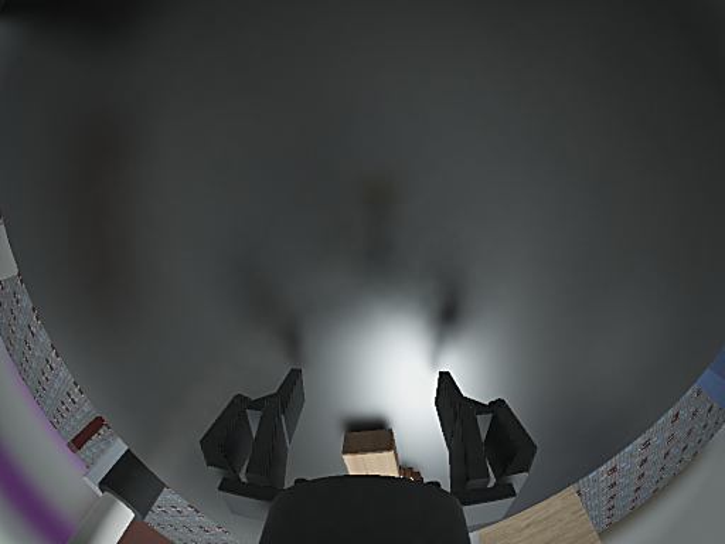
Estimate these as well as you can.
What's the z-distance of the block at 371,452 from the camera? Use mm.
About 145 millimeters.
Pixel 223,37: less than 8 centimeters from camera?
No.
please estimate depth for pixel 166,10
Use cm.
About 10.2 centimeters.
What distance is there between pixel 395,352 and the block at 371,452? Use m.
About 0.062 meters.
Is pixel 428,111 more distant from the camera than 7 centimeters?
Yes.
